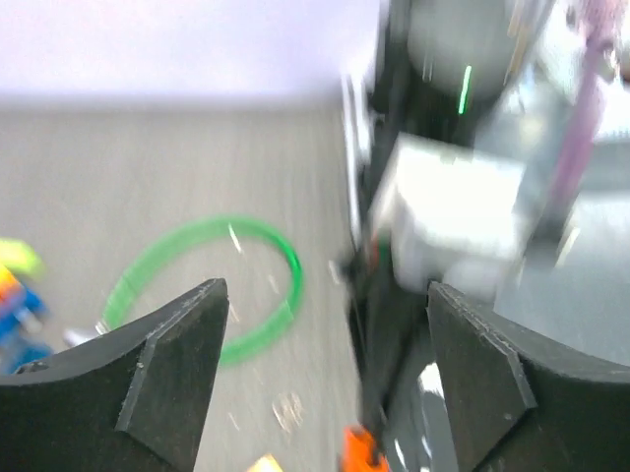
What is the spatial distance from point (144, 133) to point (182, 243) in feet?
0.788

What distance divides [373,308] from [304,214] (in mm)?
380

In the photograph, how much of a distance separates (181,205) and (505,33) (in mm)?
497

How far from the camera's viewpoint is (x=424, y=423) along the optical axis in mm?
419

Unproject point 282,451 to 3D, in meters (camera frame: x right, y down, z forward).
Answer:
(-0.031, 0.208, 0.409)

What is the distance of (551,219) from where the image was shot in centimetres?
13.9

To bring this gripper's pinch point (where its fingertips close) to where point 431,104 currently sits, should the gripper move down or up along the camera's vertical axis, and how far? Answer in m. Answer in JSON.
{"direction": "up", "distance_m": 0.080}

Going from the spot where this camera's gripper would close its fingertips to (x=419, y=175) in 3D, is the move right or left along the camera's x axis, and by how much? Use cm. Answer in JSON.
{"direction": "right", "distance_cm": 3.5}

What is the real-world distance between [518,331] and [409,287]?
0.284 feet

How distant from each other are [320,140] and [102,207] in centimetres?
33.0

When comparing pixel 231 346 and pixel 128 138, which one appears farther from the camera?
pixel 128 138

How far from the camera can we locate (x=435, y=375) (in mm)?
448

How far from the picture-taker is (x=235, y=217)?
1.906 feet

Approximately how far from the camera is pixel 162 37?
2.201 feet

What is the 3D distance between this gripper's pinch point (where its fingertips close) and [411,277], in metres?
0.036

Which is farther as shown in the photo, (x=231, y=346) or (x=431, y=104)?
(x=231, y=346)

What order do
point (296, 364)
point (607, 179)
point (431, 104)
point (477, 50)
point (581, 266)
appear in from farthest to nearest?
point (607, 179) → point (581, 266) → point (296, 364) → point (431, 104) → point (477, 50)

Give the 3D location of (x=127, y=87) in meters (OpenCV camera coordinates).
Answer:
(-0.318, -0.254, 0.735)

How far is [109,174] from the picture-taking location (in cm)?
63.3

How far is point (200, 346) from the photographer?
0.401 ft

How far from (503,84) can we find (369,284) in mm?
111

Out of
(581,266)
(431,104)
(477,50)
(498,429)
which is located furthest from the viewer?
(581,266)

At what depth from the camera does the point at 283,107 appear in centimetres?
72.6

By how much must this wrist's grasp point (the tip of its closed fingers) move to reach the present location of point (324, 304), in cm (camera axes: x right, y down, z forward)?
(0.8, 6.2, 35.3)

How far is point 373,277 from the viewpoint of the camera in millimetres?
202

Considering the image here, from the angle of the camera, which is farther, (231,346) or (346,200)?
(346,200)

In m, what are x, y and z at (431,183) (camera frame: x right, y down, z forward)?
(0.041, -0.019, 0.148)
